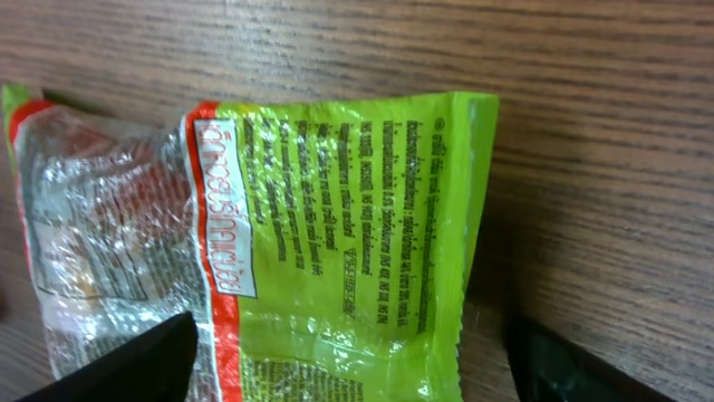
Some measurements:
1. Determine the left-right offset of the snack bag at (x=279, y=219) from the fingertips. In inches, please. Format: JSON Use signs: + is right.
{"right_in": -0.7}
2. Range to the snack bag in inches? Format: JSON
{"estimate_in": 3.6}
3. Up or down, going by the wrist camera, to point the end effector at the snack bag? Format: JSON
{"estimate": "up"}
